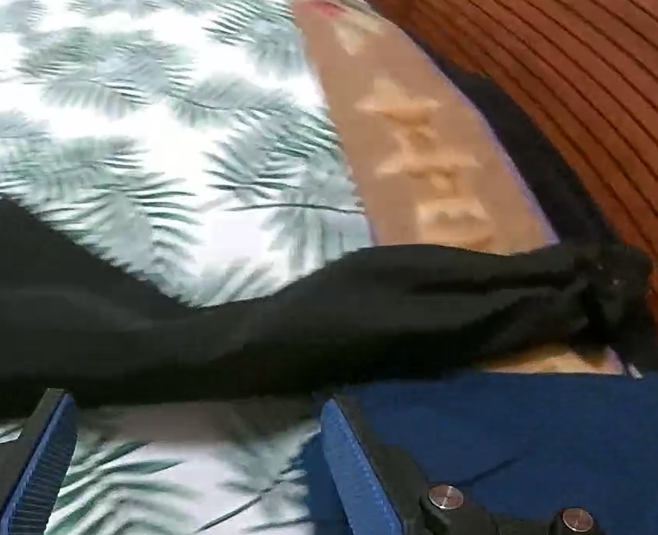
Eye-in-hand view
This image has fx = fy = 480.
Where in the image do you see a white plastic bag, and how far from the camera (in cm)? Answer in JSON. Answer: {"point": null, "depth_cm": null}
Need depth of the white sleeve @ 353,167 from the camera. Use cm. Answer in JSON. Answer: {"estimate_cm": null}
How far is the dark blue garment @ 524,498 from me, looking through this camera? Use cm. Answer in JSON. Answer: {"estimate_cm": 14.7}
